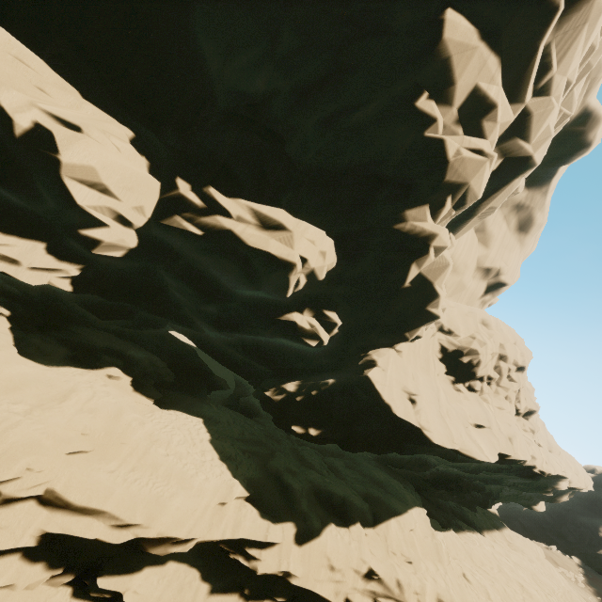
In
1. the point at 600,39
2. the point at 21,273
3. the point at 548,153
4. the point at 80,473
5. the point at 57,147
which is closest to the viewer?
the point at 57,147

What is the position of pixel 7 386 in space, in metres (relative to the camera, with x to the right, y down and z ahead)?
(-9.16, 2.66, 9.41)

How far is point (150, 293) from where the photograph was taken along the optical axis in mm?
14438

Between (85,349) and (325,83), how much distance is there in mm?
15719

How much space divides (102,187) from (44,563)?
37.6ft

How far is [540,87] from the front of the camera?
14438 mm

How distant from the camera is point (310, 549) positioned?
39.4ft

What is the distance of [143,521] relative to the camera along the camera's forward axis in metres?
9.23

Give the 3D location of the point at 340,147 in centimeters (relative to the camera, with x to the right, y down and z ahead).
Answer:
(184, -725, 1419)

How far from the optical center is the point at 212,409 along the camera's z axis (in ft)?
58.5

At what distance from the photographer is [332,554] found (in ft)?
39.6

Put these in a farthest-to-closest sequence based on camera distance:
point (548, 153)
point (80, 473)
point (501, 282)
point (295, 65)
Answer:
point (501, 282) > point (548, 153) > point (295, 65) > point (80, 473)

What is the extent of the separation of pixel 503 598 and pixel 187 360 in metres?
21.5

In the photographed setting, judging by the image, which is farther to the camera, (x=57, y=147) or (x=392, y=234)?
(x=392, y=234)

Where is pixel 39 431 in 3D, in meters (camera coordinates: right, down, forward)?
(-7.72, 3.84, 8.88)

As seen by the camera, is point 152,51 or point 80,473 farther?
point 152,51

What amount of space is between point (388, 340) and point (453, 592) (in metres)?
11.4

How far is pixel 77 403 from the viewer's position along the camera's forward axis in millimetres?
10789

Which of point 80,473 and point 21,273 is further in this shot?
point 21,273

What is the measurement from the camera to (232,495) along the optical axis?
11.8m

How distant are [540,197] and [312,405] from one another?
28318 millimetres

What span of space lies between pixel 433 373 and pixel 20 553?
59.8 ft

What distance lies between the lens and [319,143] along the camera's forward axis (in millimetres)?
14336
